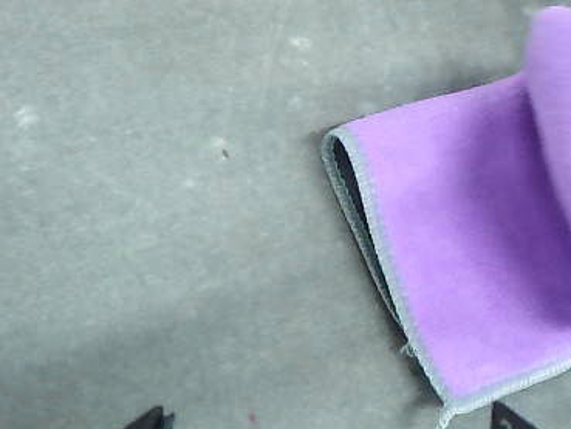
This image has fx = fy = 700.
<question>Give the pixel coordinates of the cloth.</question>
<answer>(495, 245)</answer>
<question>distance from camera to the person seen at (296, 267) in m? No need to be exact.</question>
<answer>I can't see the person here.</answer>
